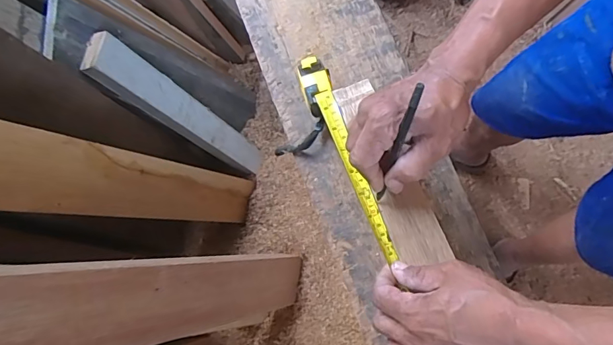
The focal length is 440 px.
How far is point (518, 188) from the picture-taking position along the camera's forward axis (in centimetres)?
115.3

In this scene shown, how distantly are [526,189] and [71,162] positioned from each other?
1.063 metres

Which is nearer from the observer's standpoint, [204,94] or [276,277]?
[276,277]

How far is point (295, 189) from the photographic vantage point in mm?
1044

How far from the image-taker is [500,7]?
0.371m

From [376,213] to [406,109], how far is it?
0.119 meters

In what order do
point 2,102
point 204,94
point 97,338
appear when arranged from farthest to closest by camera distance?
point 204,94 > point 2,102 > point 97,338

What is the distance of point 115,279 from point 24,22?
43.2 centimetres

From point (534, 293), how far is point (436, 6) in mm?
815

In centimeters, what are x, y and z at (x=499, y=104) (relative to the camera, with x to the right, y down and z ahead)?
(31.2, -11.1, 70.4)

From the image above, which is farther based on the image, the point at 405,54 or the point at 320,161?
the point at 405,54

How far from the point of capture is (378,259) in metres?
0.537

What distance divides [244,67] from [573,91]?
788 millimetres

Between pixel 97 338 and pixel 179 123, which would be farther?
pixel 179 123

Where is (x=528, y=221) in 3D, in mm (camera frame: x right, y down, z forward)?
(579, 128, 1135)

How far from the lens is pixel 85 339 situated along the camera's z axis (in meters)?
0.484

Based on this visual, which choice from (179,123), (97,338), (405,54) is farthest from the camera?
(405,54)

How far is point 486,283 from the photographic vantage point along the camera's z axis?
359 mm

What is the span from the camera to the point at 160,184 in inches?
29.74

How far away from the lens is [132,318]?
1.775ft

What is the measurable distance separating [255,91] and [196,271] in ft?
2.058

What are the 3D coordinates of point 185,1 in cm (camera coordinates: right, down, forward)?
(-26.9, -37.8, 96.5)

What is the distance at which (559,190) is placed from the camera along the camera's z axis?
1142 millimetres
